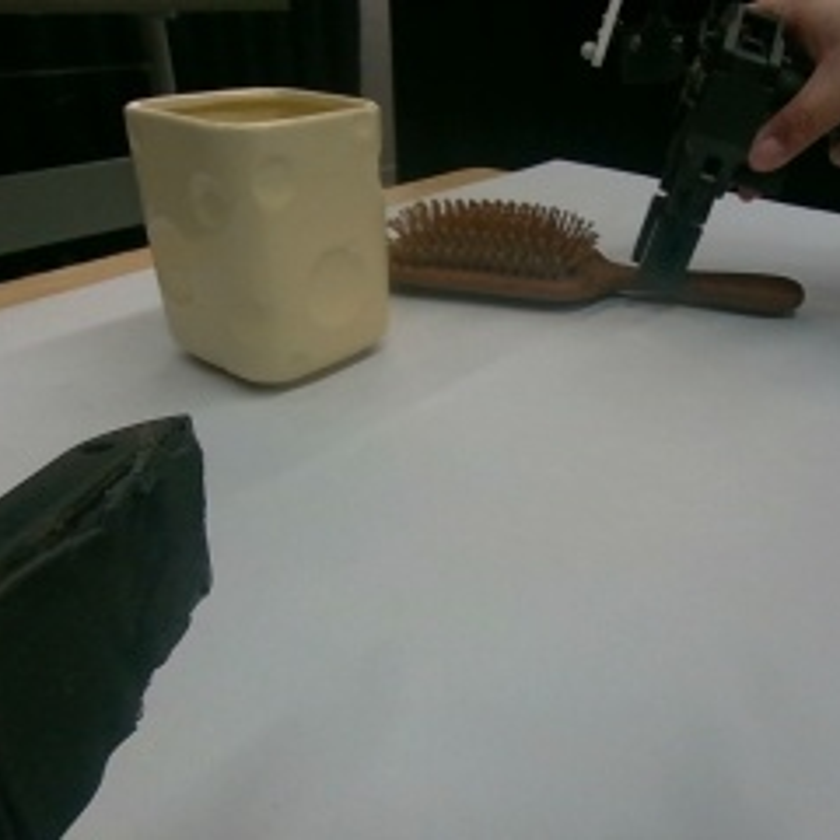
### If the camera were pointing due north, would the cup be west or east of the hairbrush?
West

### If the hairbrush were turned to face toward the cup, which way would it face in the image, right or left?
Left

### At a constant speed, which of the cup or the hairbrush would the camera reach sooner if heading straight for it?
The cup

